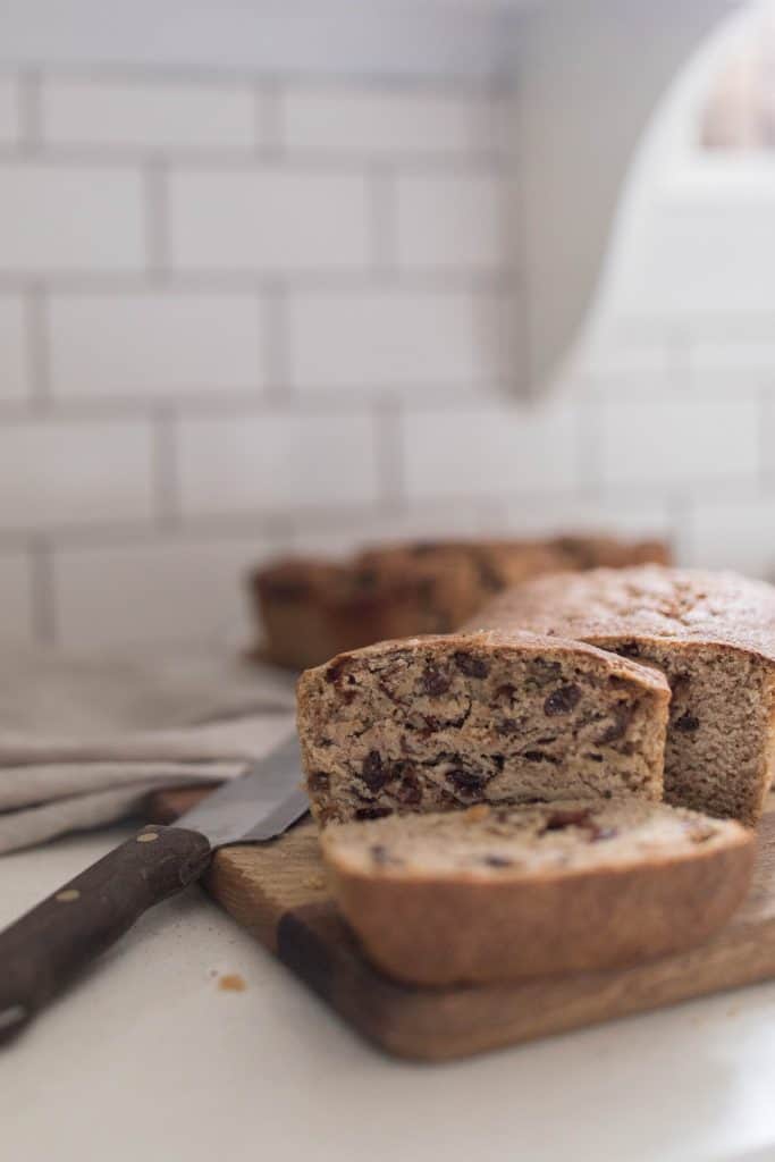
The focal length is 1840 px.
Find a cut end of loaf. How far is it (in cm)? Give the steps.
Pixel: (477, 726)
Edges: (302, 733), (665, 716)
Size in the image = √((665 − 302)² + (733 − 716)²) = 363 px
True size ≈ 10.5 cm
Distance = focal length × true size ÷ size in the image = 1840 × 10.5 ÷ 363 = 53.2 cm
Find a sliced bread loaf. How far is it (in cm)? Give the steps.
Pixel: (533, 886)
Edges: (335, 898), (749, 873)
Size in the image = √((749 − 335)² + (898 − 873)²) = 415 px
True size ≈ 10.7 cm
Distance = focal length × true size ÷ size in the image = 1840 × 10.7 ÷ 415 = 47.4 cm
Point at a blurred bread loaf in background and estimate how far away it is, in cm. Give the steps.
Pixel: (409, 587)
Edges: (259, 619), (664, 541)
Size in the image = √((664 − 259)² + (619 − 541)²) = 412 px
True size ≈ 17.2 cm
Distance = focal length × true size ÷ size in the image = 1840 × 17.2 ÷ 412 = 76.8 cm
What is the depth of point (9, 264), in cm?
87.3
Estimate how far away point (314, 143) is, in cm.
90.8
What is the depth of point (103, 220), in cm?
88.1
